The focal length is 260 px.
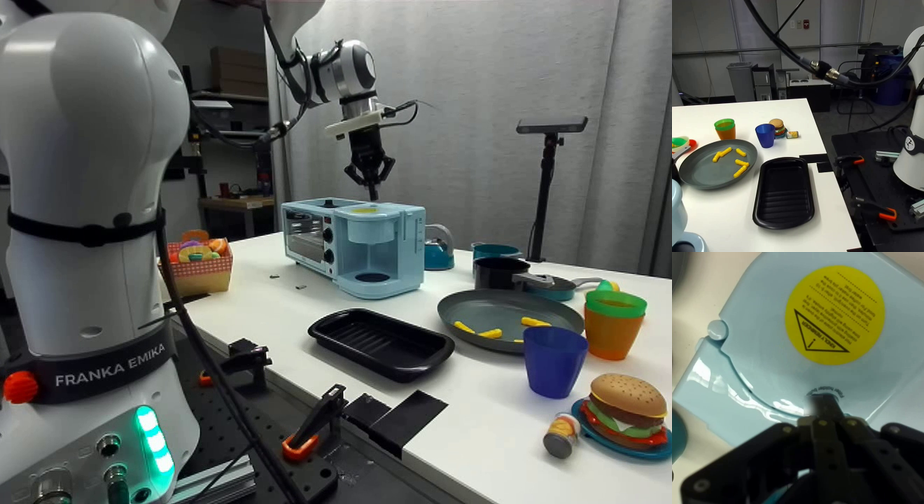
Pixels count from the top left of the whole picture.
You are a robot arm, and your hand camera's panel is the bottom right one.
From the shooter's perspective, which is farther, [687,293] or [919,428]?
[687,293]

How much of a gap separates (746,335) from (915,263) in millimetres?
280

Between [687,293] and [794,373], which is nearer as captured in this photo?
[794,373]

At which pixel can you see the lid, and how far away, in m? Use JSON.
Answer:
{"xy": [766, 339], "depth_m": 0.183}

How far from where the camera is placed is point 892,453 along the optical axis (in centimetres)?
10.0

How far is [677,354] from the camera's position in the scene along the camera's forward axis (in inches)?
16.24

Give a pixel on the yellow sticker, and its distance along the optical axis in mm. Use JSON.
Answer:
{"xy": [835, 314], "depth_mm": 175}

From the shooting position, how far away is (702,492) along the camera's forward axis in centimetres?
8.1

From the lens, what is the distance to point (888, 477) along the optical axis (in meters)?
0.087

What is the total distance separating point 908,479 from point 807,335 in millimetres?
116

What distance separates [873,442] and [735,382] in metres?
0.118

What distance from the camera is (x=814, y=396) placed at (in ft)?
0.549

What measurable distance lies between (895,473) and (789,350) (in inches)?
4.48

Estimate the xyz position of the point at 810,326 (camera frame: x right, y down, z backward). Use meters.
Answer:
(0.008, -0.035, -0.178)

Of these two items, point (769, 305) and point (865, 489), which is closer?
point (865, 489)

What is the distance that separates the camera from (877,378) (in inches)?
7.31

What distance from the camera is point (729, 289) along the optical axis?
37.9 centimetres

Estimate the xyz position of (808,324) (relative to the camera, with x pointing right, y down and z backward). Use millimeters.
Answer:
(7, -37, -177)

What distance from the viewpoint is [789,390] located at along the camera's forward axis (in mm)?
191
